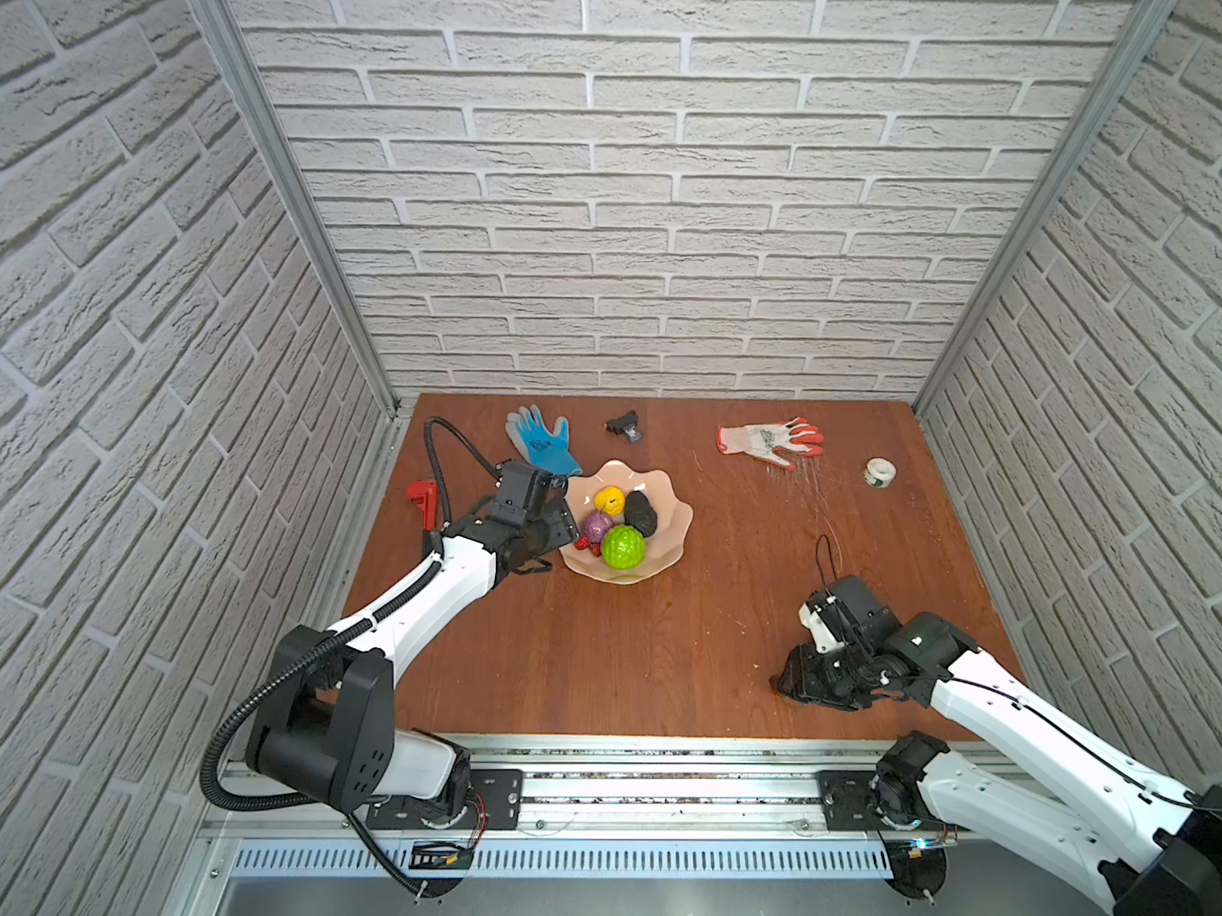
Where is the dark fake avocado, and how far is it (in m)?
(639, 514), 0.988 m
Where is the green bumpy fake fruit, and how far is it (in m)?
(624, 546), 0.923 m
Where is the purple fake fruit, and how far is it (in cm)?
(597, 523), 98.1 cm
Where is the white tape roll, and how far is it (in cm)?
(878, 473), 110.6 cm
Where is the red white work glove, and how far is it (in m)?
(771, 441), 1.181 m
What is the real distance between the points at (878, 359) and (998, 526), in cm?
41.0
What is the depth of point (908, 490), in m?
1.117
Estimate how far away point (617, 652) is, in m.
0.888
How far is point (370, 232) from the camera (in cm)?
97.4
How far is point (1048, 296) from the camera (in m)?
0.918
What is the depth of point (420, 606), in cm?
50.5
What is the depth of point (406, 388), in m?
1.247
